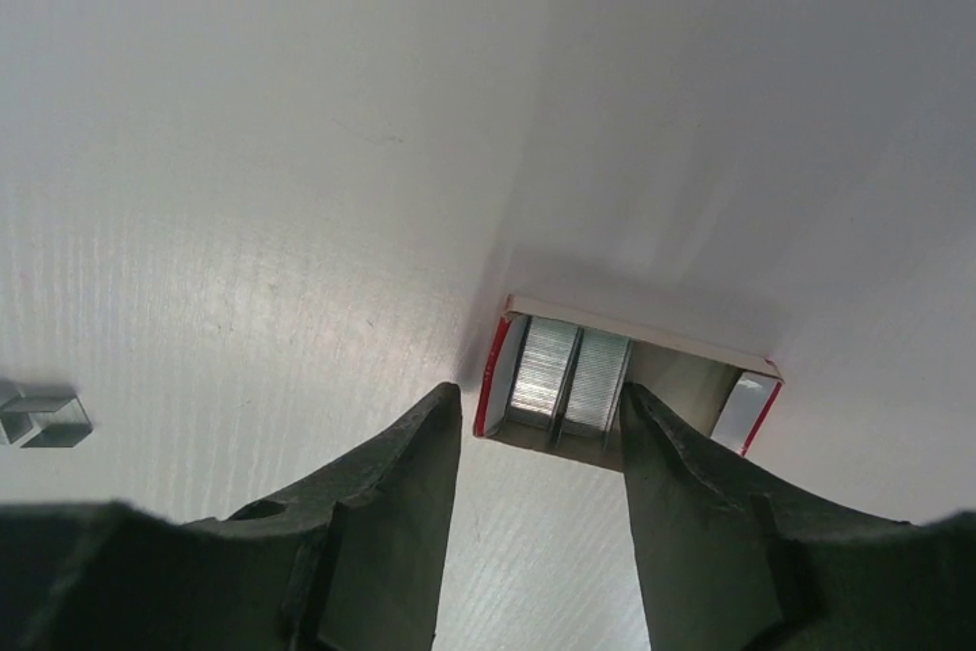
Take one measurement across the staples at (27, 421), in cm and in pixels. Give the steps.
Real span ≈ 2.0 cm
Opposite edges: (25, 448), (32, 383)
Span in the image = √((32 − 25)² + (448 − 383)²) = 65 px
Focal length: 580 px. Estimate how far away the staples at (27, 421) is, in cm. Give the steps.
Depth = focal length × real span ÷ span in the image = 580 × 2.0 ÷ 65 = 17.8 cm
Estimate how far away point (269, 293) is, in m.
0.147
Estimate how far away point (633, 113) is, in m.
0.122
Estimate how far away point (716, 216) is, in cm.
13.1
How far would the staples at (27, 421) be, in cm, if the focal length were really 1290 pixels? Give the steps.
Depth = focal length × real span ÷ span in the image = 1290 × 2.0 ÷ 65 = 39.7 cm
